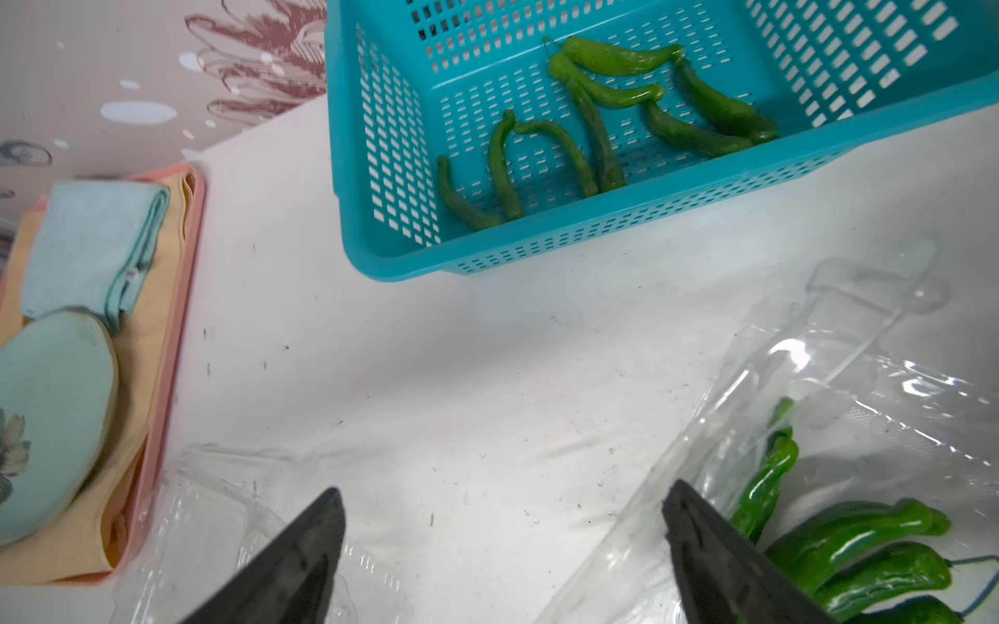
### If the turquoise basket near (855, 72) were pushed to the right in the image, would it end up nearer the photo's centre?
no

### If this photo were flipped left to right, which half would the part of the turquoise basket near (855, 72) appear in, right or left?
left

